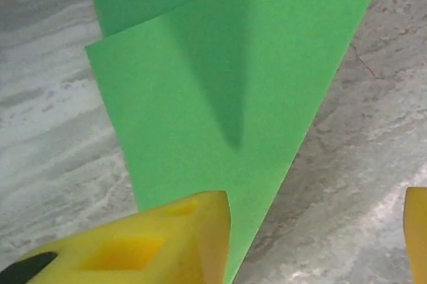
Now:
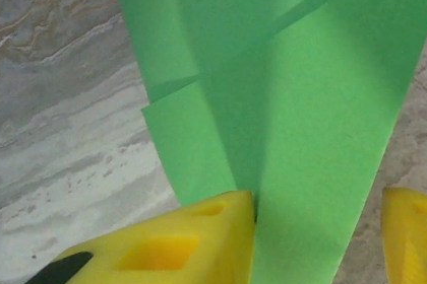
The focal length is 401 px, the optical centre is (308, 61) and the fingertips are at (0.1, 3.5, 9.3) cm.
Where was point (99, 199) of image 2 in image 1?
[35, 134]
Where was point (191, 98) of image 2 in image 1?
[147, 38]
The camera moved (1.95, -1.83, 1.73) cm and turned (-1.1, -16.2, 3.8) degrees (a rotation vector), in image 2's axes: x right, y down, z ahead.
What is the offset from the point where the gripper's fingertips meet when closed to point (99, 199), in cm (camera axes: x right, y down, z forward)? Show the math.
Match in image 1: (35, 134)
Lens distortion: small
Without the rotation = (35, 134) rotated by (1.1, 16.2, -3.8) degrees = (182, 129)
Shift in x = 182 - 99 = 83 px
Pixels from centre = 182 - 308 = -126 px
Depth = (focal length * move right - pixels from centre * move ahead) / shift = (401 * 1.95 - (-126) * 1.73) / 83 = (781.95 - (-217.98)) / 83 = 999.93 / 83 = 12.0 cm
Right of the camera ~ -6.4 cm
Down from the camera ~ 4.2 cm
Offset = (right, down, depth) - fingertips = (-6.4, 4.2, 12.0) - (0.1, 3.5, 9.3) = (-6.5, 0.7, 2.7) cm
If I closed now, would that point be between the fingertips? no
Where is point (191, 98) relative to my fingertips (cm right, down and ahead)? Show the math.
Match in image 1: (147, 38)
Lens distortion: small
Without the rotation = (147, 38) rotated by (1.1, 16.2, -3.8) degrees = (267, 38)
Shift in x = 267 - 191 = 76 px
Pixels from centre = 267 - 308 = -41 px
Depth = (focal length * move right - pixels from centre * move ahead) / shift = (401 * 1.95 - (-41) * 1.73) / 76 = (781.95 - (-70.93)) / 76 = 852.88 / 76 = 11.2 cm
Right of the camera = (x - centre x) * depth / focal length = (191 - 308) * 11.2 / 401 = -3.3 cm
Down from the camera = (y - centre y) * depth / focal length = (98 - 61) * 11.2 / 401 = 1.0 cm
Offset = (right, down, depth) - fingertips = (-3.3, 1.0, 11.2) - (0.1, 3.5, 9.3) = (-3.4, -2.5, 1.9) cm
If I closed now, would that point be between the fingertips? no
